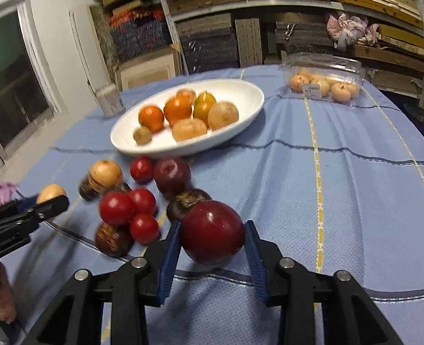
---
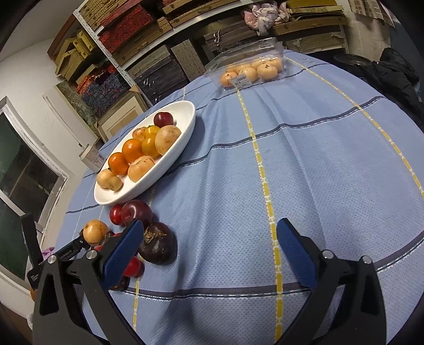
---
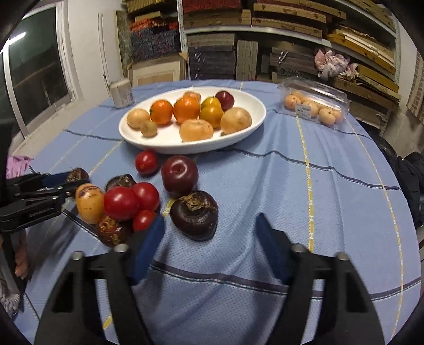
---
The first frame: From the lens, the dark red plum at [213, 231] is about 4 inches away.
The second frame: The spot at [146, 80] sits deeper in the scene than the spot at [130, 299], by 39 inches.
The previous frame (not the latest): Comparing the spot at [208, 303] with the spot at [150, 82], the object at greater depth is the spot at [150, 82].
